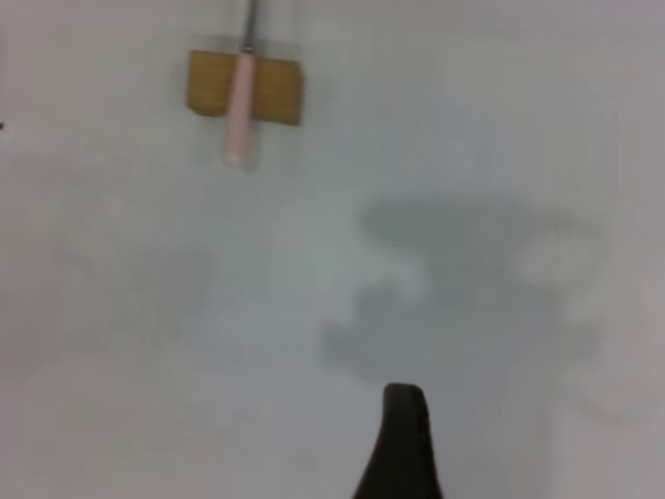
**Question:** Find the depth of the surface at column 513, row 434. Reply in plain English.
**Answer:** About 0.372 m.

**Question:** Give me the range from the camera to the surface at column 343, row 28. Reply in plain English.
**Answer:** Its depth is about 0.383 m.

**Question:** What's the camera's distance to the surface at column 416, row 260? Reply in plain English.
**Answer:** 0.376 m, roughly.

**Question:** Give the 3D distance separating the surface at column 517, row 348 and the surface at column 147, row 261. Reply in plain English.
**Answer:** approx 0.226 m

**Question:** Tell me the distance from the camera to the surface at column 641, row 272. Reply in plain English.
**Answer:** That's 0.374 m.

**Question:** The surface at column 416, row 260 and the surface at column 597, row 146: distance? Reply in plain English.
**Answer:** Estimated: 0.127 m.

